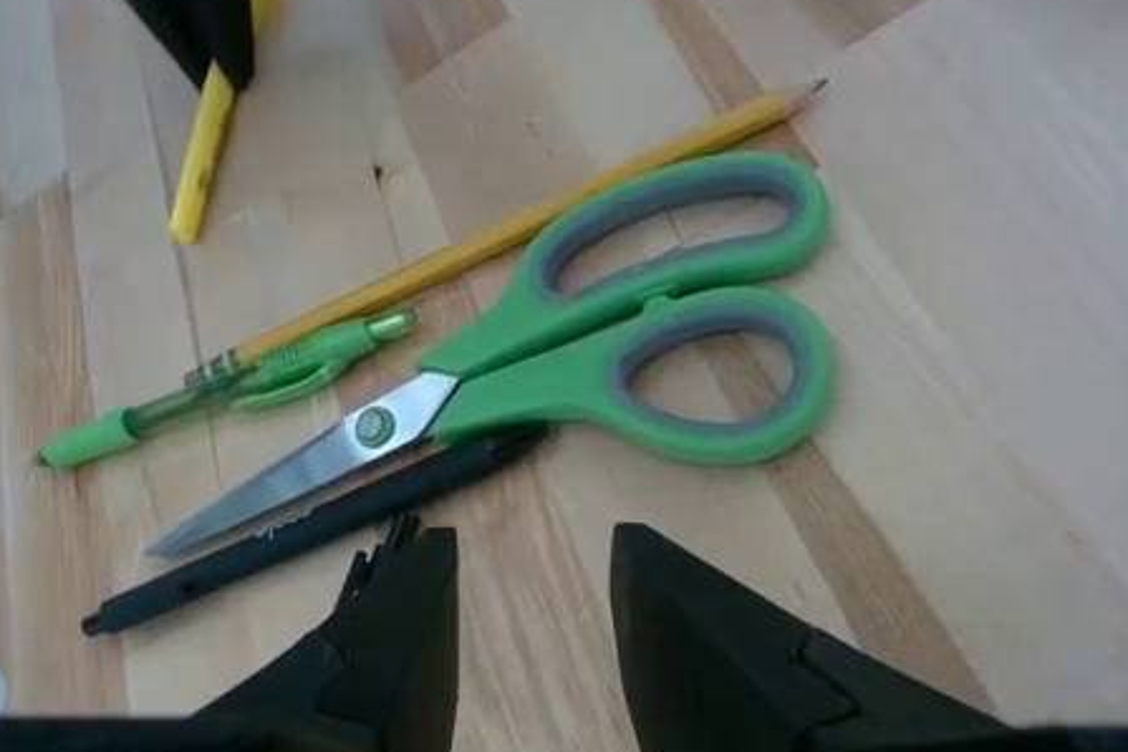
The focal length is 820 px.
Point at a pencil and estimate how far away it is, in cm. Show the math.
Position in the image: (513, 228)
Edge pixels: (248, 360), (820, 87)
Apparent size = √((820 − 248)² + (360 − 87)²) = 634 px
True size ≈ 16.6 cm
Depth = focal length × true size ÷ apparent size = 820 × 16.6 ÷ 634 = 21.5 cm
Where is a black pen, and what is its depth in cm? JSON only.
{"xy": [311, 531], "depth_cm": 20.7}
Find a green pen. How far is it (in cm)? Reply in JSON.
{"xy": [223, 397], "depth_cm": 23.9}
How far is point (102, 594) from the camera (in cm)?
24.0
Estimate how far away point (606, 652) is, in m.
0.172
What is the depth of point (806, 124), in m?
0.191
